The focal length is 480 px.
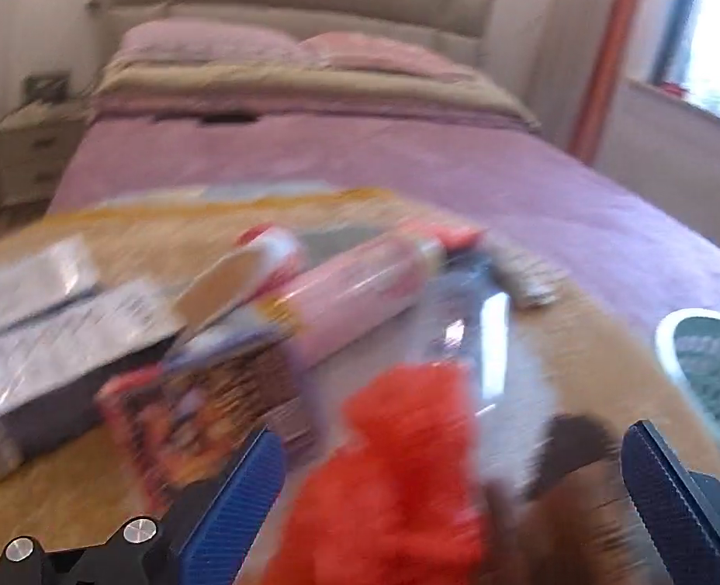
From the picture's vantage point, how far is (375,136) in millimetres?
1427

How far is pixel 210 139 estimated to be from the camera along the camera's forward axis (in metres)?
1.194

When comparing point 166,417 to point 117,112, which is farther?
point 117,112

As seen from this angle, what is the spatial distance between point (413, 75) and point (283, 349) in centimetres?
176.0

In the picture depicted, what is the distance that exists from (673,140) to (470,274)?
85.01 inches

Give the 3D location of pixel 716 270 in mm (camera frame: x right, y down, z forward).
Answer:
(942, -67, 1017)

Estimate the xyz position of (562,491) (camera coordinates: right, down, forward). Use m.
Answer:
(0.081, 0.084, 0.174)

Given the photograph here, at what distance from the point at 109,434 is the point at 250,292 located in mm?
106

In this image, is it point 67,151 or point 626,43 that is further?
point 626,43

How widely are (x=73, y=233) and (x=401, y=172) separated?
92.0 cm

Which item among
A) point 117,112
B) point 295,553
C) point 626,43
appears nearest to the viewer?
point 295,553

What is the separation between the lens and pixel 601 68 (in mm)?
2054

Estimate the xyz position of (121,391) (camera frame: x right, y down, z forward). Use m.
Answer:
(-0.098, 0.038, 0.174)

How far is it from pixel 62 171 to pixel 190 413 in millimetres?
1995

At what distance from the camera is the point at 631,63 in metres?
1.979

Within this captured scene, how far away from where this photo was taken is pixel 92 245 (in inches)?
13.00

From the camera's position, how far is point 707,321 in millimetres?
426

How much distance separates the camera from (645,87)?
75.44 inches

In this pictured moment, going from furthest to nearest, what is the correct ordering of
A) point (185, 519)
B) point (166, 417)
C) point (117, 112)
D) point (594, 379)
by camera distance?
point (117, 112) > point (594, 379) > point (166, 417) > point (185, 519)

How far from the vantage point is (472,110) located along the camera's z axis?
1806mm

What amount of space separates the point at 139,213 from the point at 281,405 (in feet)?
0.871

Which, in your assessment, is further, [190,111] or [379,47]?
[379,47]

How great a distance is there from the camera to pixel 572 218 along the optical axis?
3.626 ft
